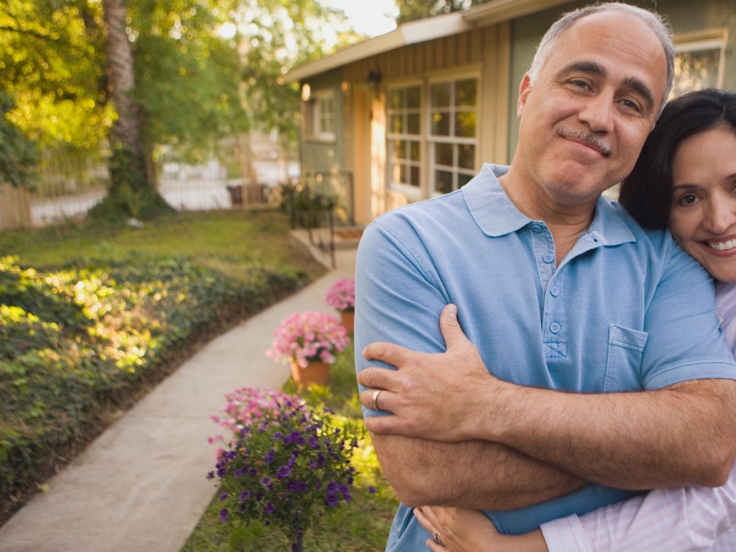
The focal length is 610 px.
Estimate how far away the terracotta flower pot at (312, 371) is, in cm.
463.7
